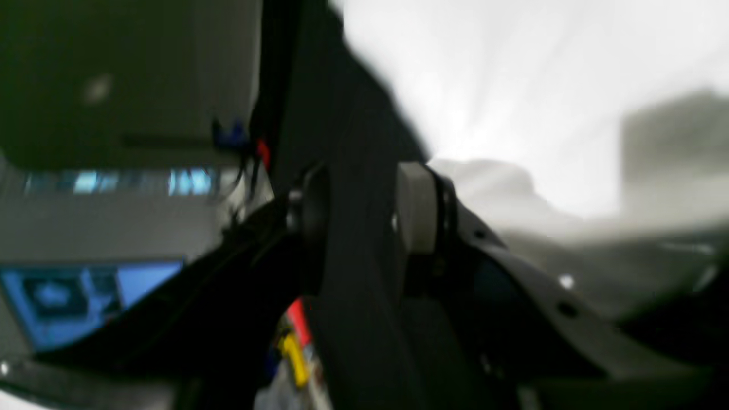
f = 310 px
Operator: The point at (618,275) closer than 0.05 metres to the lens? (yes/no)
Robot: No.
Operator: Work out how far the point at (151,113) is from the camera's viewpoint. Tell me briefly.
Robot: Looks like 0.626 metres.
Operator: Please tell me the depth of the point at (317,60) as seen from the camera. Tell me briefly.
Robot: Roughly 0.343 metres.
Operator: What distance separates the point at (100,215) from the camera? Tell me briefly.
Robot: 2.046 metres.
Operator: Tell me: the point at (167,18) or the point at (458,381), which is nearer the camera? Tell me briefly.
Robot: Looks like the point at (458,381).
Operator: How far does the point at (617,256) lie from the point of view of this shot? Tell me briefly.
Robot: About 0.108 metres.
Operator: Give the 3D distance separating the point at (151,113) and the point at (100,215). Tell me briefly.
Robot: Somewhere around 1.982 metres.
